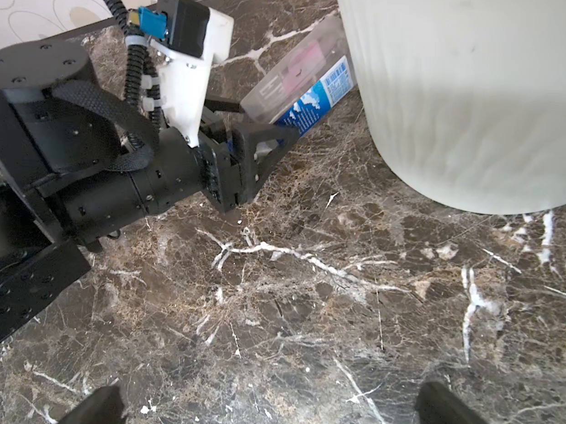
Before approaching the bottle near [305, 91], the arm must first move 3.6 centimeters to the right and 6.4 centimeters up.
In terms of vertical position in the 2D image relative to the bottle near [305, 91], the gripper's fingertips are further down.
